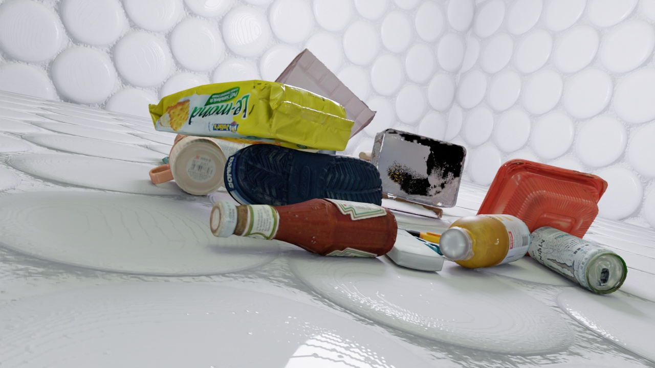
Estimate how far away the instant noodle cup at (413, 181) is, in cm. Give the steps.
Endpoints: (387, 170), (445, 187)
Real span: about 14.9 cm
Span in the image = sqrt((445 - 387)^2 + (187 - 170)^2) = 60 px
Focal length: about 470 px
Depth = focal length * real span / span in the image = 470 * 14.9 / 60 = 116.7 cm
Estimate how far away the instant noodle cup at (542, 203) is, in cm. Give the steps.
Endpoints: (488, 188), (598, 212)
Real span: about 18.3 cm
Span in the image = sqrt((598 - 488)^2 + (212 - 188)^2) = 113 px
Depth = focal length * real span / span in the image = 470 * 18.3 / 113 = 76.1 cm
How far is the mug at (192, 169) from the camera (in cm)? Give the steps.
Endpoints: (149, 171), (224, 171)
Real span: about 11.3 cm
Span in the image = 224 - 149 = 75 px
Depth = focal length * real span / span in the image = 470 * 11.3 / 75 = 70.8 cm
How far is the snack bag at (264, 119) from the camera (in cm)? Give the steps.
Endpoints: (149, 105), (352, 128)
Real span: about 26.9 cm
Span in the image = sqrt((352 - 149)^2 + (128 - 105)^2) = 204 px
Depth = focal length * real span / span in the image = 470 * 26.9 / 204 = 62.0 cm
